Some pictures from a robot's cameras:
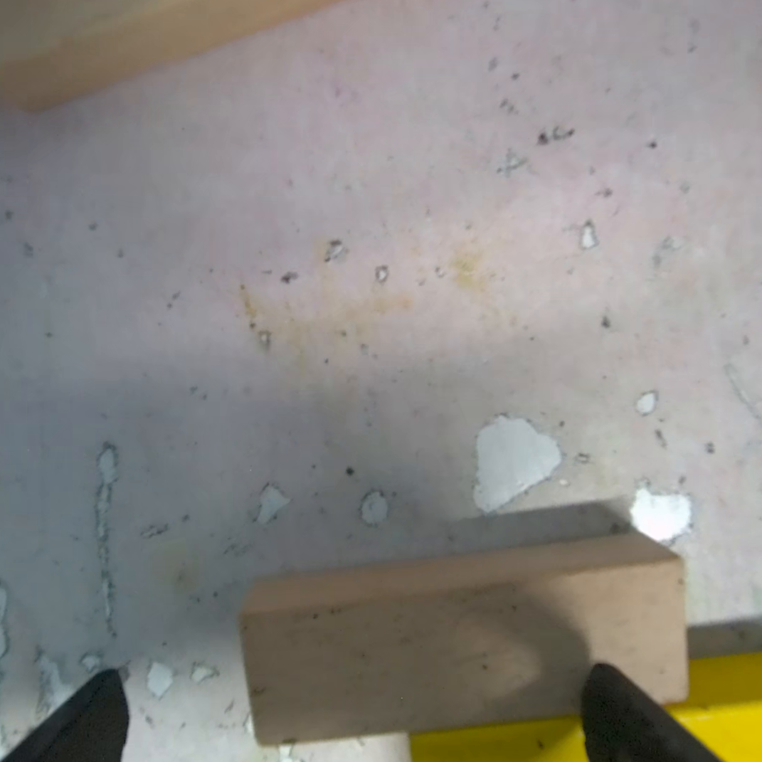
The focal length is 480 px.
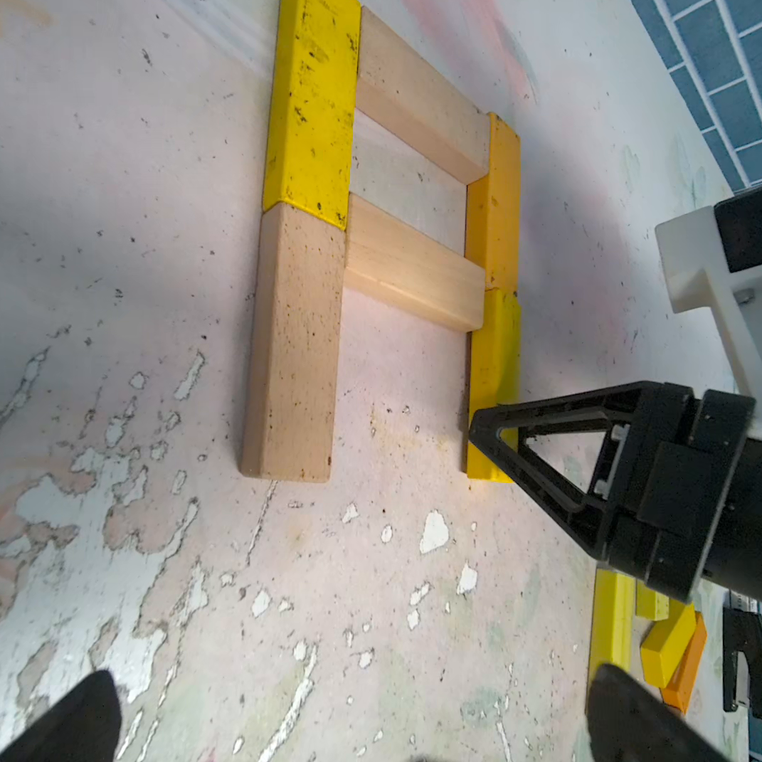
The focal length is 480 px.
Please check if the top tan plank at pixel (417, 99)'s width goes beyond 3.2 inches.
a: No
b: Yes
a: No
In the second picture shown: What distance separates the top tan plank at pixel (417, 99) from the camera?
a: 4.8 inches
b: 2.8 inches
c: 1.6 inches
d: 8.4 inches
d: 8.4 inches
